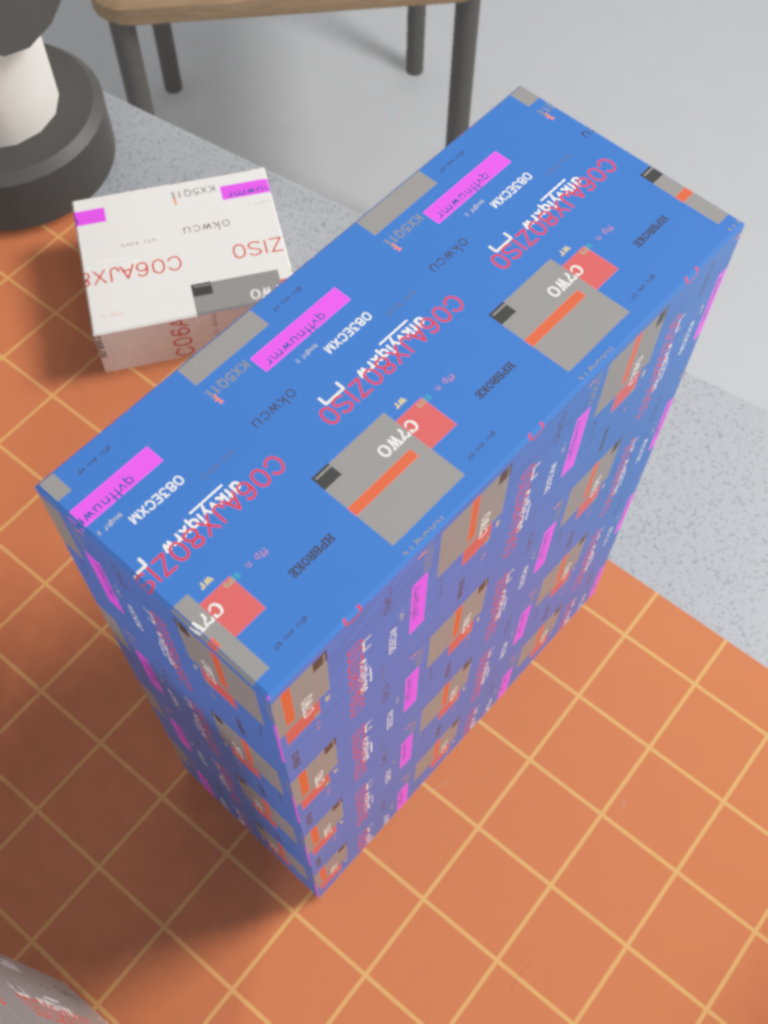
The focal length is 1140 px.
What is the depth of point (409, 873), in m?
0.40
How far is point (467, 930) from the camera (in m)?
0.39
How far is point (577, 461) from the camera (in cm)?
28.3
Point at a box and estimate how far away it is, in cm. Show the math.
Location: (177, 264)
Endpoints: (85, 287), (285, 252)
Apparent span = √((285 − 85)² + (287 − 252)²) = 203 px
Actual span ≈ 8.6 cm
Distance from the camera = focal length × actual span / apparent span = 1140 × 8.6 / 203 = 48.3 cm
